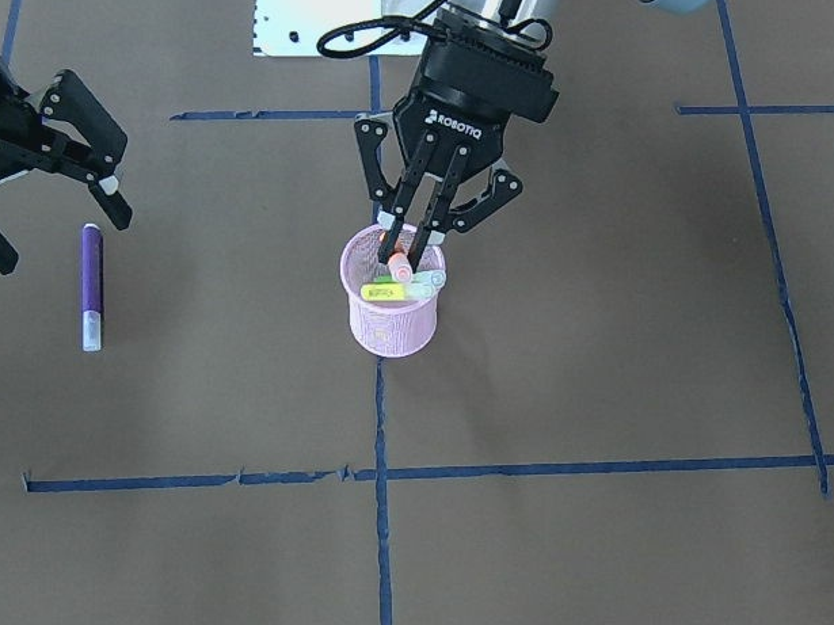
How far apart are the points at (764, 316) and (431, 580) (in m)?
0.416
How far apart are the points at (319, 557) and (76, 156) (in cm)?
38.2
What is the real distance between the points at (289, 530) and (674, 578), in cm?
33.6
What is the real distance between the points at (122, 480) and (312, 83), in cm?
46.9
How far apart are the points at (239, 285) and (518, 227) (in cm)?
28.3
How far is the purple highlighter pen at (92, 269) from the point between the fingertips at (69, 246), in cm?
26.1
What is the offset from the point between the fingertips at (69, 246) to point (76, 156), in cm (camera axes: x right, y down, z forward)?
1.8, -5.4, -3.4
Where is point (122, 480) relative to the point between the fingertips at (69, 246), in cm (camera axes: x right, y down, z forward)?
-2.3, 18.4, 17.3
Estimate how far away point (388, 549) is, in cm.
80.9
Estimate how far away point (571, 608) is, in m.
0.792
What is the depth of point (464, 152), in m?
0.665
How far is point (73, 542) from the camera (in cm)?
80.1
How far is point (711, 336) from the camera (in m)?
0.908
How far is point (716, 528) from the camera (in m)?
0.830
